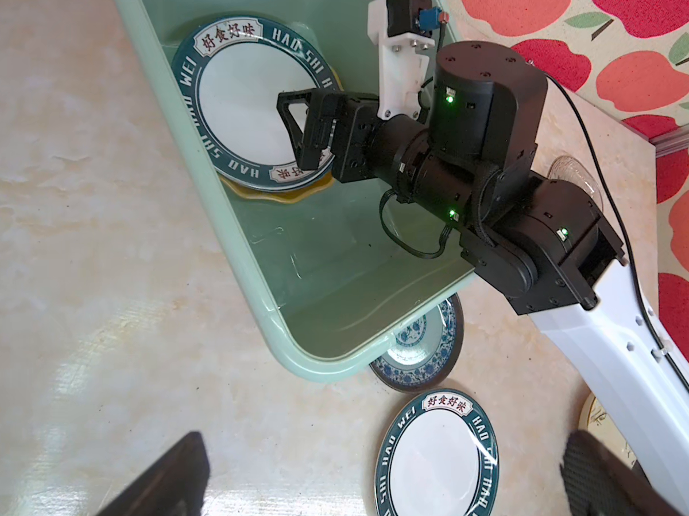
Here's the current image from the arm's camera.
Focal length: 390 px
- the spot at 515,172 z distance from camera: 10in
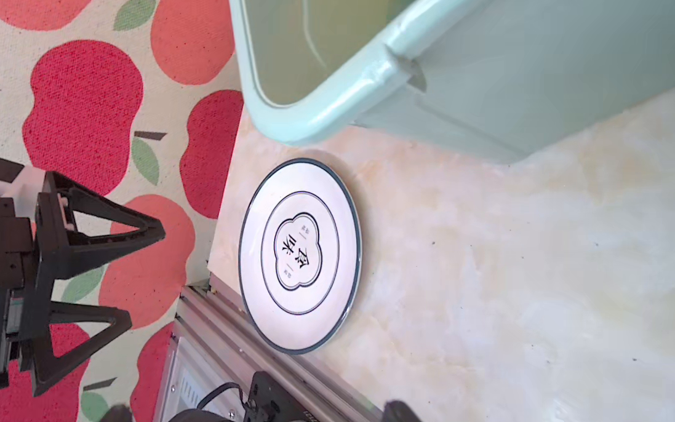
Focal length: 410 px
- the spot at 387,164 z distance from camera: 15in
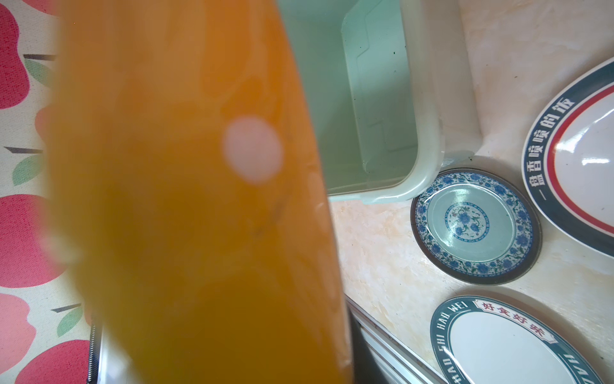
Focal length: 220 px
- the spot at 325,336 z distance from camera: 3in
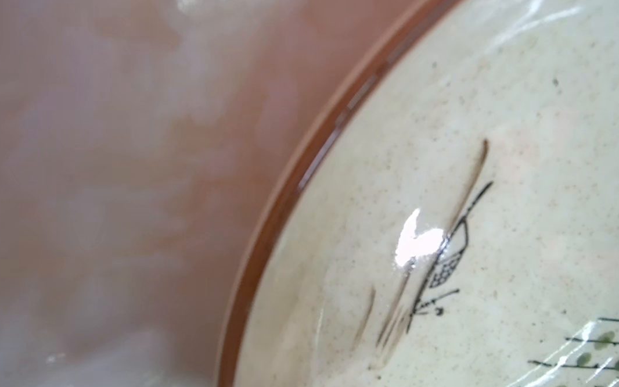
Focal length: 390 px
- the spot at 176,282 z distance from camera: 3in
